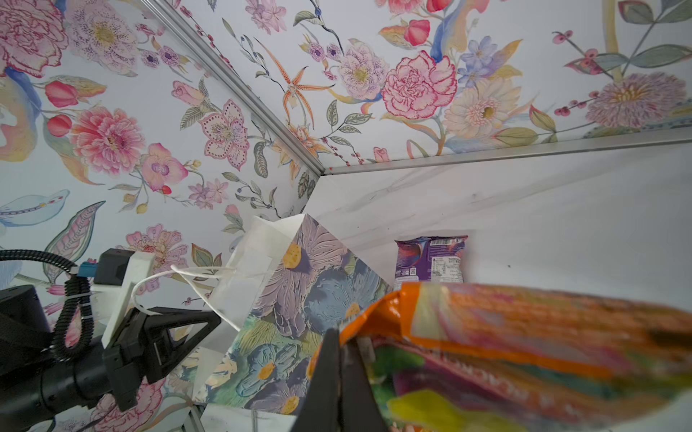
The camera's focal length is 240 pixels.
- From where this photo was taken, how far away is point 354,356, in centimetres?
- approximately 7.8 cm
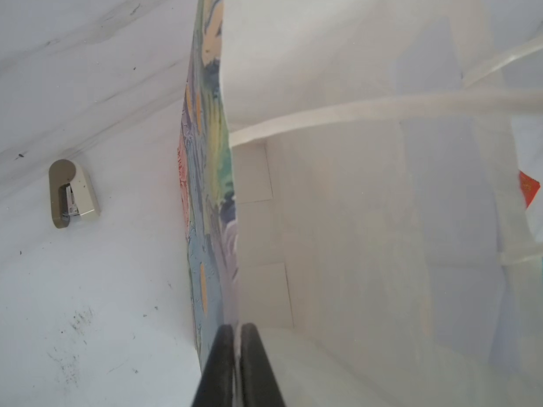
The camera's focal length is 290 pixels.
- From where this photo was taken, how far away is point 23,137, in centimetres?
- approximately 30.4 cm
